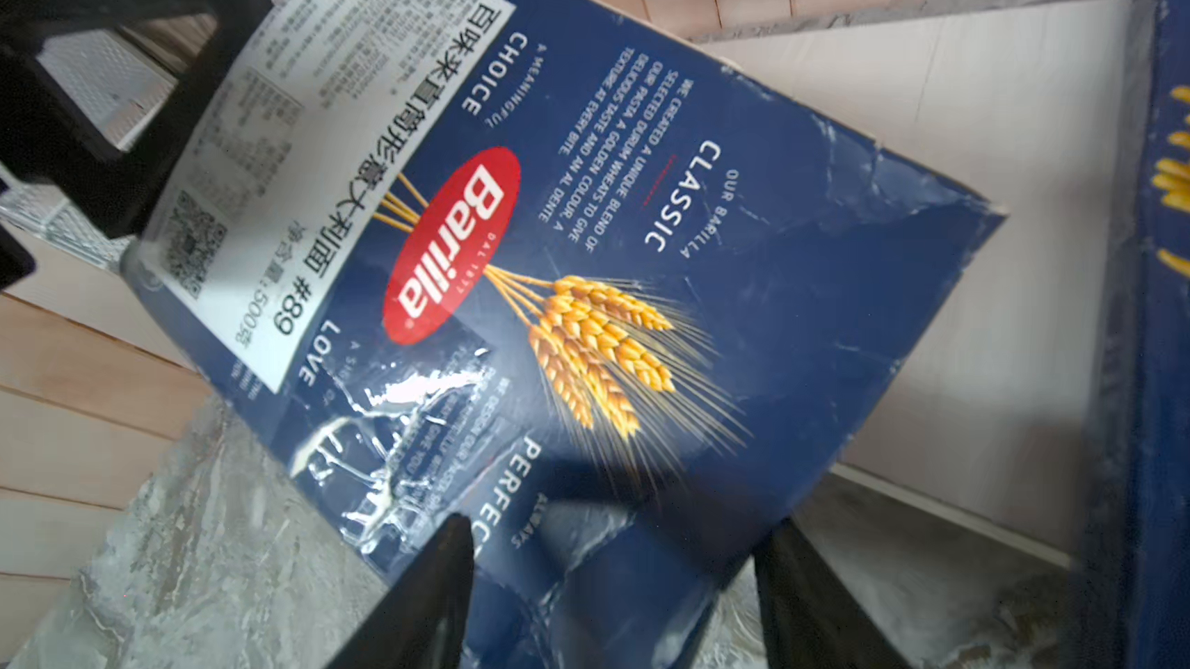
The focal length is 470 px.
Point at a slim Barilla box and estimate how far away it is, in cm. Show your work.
Location: (549, 285)
Endpoints: (344, 538), (684, 43)
Span in pixels = sqrt((684 - 344)**2 + (538 - 43)**2) = 601 px
Physical span ~ 12.8 cm
Depth = focal length * physical span / span in pixels = 470 * 12.8 / 601 = 10.0 cm
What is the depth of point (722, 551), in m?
0.082
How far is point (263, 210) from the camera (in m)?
0.123
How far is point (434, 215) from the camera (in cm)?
11.4
